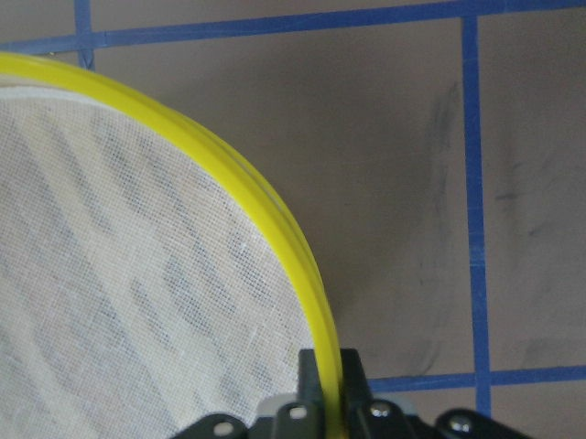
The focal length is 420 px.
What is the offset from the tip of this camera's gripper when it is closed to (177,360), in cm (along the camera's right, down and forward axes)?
(-5.9, -0.3, 0.7)

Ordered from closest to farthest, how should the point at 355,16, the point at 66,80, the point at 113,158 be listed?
1. the point at 66,80
2. the point at 113,158
3. the point at 355,16

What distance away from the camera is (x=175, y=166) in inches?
6.01

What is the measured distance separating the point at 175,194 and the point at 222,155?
4.5 cm

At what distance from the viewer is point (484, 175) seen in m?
0.27

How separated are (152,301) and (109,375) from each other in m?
0.04

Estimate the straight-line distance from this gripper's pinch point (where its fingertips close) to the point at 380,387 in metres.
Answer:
0.14

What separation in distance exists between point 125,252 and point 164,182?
3.3cm

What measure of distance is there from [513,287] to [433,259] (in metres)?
0.06

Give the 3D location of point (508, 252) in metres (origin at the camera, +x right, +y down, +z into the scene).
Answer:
(0.134, 0.023, 0.270)

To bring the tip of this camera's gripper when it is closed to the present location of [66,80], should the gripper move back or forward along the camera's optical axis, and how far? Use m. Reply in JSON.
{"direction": "back", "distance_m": 0.045}

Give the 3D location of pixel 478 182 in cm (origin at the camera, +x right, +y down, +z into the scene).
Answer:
(11.3, -2.2, 26.7)

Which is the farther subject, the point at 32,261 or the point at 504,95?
the point at 504,95

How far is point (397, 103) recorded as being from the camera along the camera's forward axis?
264mm

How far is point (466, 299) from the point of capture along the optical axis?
0.894 ft

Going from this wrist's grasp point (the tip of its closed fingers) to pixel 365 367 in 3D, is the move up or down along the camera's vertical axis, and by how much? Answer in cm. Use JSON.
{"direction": "down", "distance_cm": 3.9}

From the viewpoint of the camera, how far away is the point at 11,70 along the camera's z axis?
119 mm

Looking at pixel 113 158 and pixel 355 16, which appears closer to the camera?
pixel 113 158

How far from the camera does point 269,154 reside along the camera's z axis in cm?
26.8

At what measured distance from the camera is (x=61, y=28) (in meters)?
0.27

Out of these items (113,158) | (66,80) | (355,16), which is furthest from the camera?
(355,16)

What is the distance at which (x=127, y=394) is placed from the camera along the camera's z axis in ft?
0.55

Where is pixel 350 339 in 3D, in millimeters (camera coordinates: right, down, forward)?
(34, 81, 276)

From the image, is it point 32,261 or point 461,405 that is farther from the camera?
point 461,405

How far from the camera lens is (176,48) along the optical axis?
265 mm

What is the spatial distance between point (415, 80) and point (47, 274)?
224 millimetres

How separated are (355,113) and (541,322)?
18.0 cm
